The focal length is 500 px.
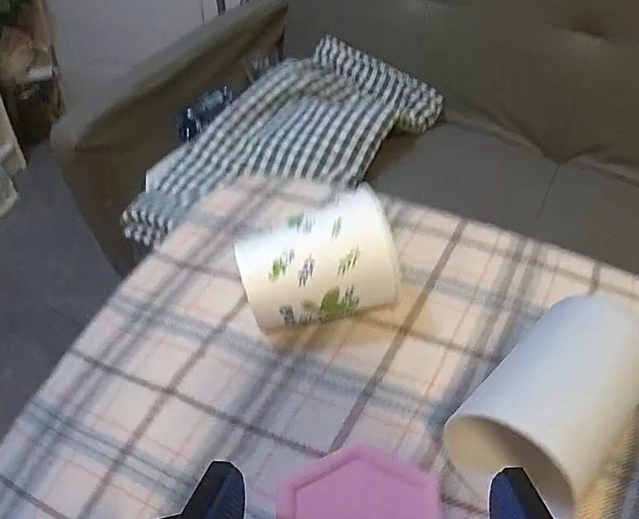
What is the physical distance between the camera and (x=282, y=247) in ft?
0.869

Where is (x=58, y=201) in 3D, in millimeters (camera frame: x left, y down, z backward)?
(775, -197, -1352)

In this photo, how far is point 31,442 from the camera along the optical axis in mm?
244

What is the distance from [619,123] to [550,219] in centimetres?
24.3

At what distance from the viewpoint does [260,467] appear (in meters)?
0.232

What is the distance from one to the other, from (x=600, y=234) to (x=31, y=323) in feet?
3.730

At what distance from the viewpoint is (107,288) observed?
3.490 ft

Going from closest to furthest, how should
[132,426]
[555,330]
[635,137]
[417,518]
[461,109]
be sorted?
[417,518] → [555,330] → [132,426] → [635,137] → [461,109]

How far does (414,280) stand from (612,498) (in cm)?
18.0

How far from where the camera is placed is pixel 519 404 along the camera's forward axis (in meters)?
0.178

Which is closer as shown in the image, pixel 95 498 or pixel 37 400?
pixel 95 498

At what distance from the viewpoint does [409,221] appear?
1.193 feet

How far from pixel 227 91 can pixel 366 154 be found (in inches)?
12.27

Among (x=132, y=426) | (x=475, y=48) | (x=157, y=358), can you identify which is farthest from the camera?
(x=475, y=48)

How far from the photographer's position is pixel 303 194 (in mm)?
391

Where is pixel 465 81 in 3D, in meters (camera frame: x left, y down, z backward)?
(-0.249, -0.324, -0.832)

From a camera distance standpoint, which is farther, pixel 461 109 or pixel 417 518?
pixel 461 109

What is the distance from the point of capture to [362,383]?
265 millimetres

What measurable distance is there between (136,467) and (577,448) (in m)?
0.211

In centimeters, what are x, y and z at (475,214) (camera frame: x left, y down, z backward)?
(-21.7, -6.7, -68.7)

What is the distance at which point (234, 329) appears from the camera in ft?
0.974

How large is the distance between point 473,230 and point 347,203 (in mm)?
125
